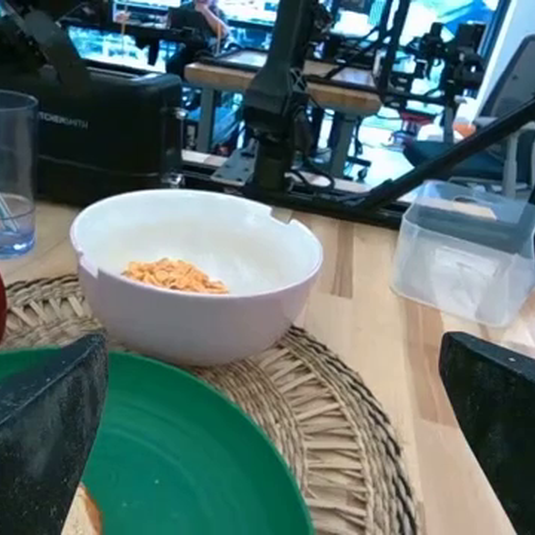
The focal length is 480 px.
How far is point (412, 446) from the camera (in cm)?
33.6
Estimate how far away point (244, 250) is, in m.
0.433
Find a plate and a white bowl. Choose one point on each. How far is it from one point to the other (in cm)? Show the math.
Plate: at (186, 474), depth ~ 27.3 cm
White bowl: at (208, 229), depth ~ 43.9 cm
Gap across the image ~ 15.4 cm
Depth gap = 43.9 - 27.3 = 16.6 cm
Distance = sqrt(gap across the image**2 + depth gap**2) = sqrt(15.4**2 + 16.6**2) = 22.6 cm
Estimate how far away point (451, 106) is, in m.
1.956
